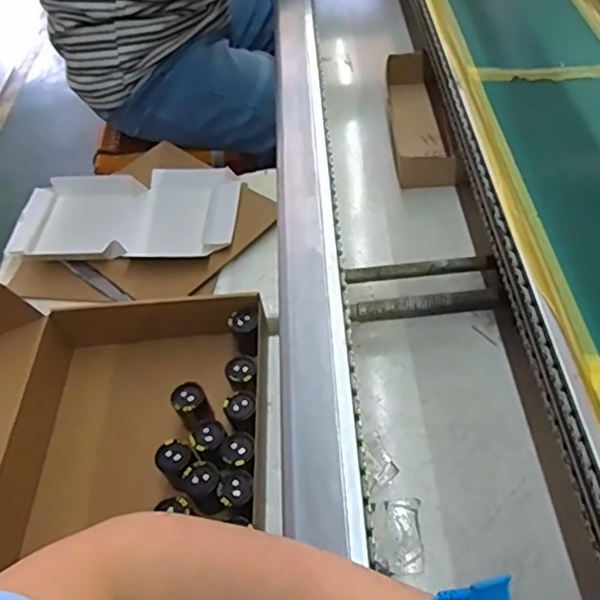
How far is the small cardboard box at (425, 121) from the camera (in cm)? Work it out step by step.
Edge pixels: (409, 53), (428, 187)
True span ≈ 17.4 cm
Span in pixels = sqrt((428 - 409)^2 + (187 - 53)^2) = 135 px
Focal length ≈ 590 px
Depth = focal length * true span / span in pixels = 590 * 17.4 / 135 = 76.0 cm
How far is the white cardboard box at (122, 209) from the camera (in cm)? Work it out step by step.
Edge pixels: (21, 216), (238, 213)
True span ≈ 30.2 cm
Span in pixels = sqrt((238 - 21)^2 + (216 - 213)^2) = 217 px
Depth = focal length * true span / span in pixels = 590 * 30.2 / 217 = 82.1 cm
